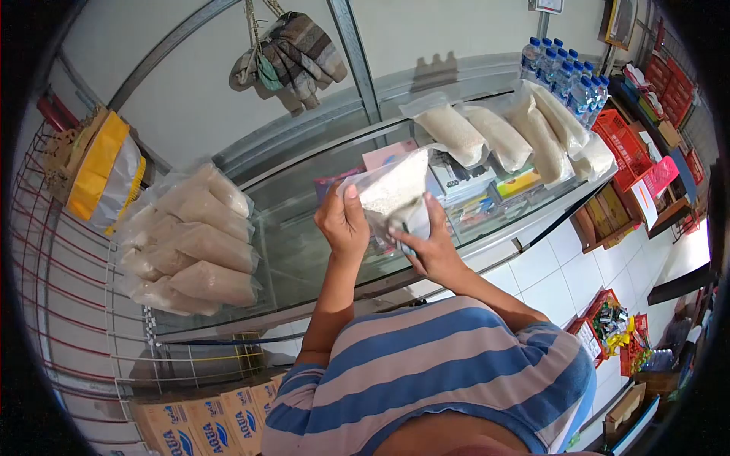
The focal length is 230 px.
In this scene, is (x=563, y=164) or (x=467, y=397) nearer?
(x=467, y=397)

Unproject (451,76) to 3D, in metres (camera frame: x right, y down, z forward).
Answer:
(0.465, -0.782, 1.062)

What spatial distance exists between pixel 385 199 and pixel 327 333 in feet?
0.831

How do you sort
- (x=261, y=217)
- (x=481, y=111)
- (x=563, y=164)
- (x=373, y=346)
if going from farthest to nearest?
(x=261, y=217), (x=481, y=111), (x=563, y=164), (x=373, y=346)

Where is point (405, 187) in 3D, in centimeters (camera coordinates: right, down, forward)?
(5.4, -4.3, 32.6)

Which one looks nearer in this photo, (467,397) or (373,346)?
(467,397)

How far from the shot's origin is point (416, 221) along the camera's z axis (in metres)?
0.342

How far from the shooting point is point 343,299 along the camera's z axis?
37.0cm

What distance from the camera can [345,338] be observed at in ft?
1.023

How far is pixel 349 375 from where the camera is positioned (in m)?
0.239

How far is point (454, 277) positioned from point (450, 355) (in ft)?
0.591

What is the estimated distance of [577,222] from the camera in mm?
1197

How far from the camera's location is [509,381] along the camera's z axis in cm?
16.1

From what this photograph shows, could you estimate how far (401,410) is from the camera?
173mm

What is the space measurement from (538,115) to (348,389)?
0.621m

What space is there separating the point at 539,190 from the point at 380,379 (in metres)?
0.668

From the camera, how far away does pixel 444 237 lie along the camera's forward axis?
14.66 inches

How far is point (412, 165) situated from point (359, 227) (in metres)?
0.113

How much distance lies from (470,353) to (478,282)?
0.660 ft

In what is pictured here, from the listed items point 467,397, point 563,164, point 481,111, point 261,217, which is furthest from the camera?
point 261,217

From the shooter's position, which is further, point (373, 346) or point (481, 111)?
point (481, 111)

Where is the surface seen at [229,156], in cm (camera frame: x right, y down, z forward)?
(-77.3, -34.2, 111.5)

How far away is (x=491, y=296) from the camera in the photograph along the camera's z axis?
14.53 inches
